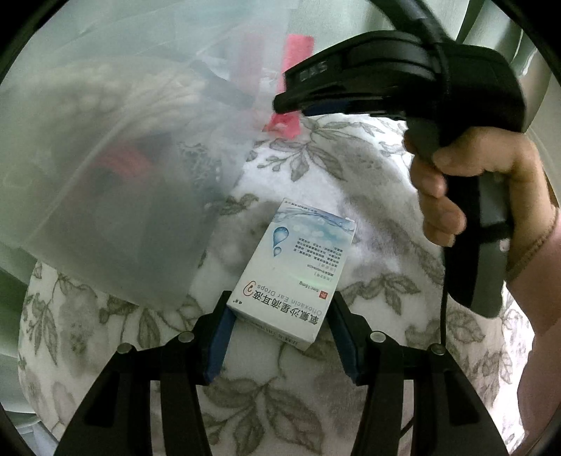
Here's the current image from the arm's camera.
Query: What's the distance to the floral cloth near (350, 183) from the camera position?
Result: Roughly 176 mm.
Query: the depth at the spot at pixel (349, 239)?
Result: Roughly 118 mm.
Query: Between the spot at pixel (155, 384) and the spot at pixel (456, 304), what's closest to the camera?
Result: The spot at pixel (155, 384).
